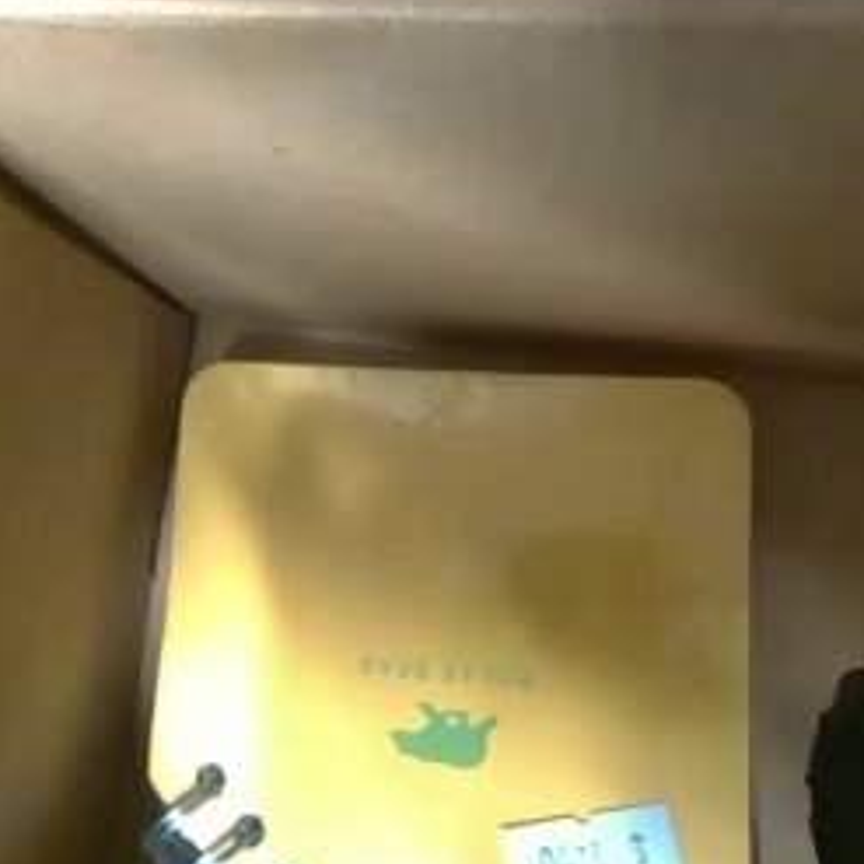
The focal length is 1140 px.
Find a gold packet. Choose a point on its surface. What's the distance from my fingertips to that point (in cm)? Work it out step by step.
Where the fingertips would meet: pixel (316, 768), depth ~ 9.5 cm
Gold packet: pixel (459, 655), depth ~ 15.6 cm
Forward = object depth - fingertip depth = 15.6 - 9.5 = 6.1 cm
Right of the fingertips ~ 2.0 cm
Down from the fingertips ~ 0.7 cm
Distance = sqrt(forward**2 + right**2 + down**2) = sqrt(6.1**2 + 2.0**2 + 0.7**2) = 6.5 cm
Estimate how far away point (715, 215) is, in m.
0.11
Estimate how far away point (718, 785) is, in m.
0.15
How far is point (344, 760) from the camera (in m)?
0.16
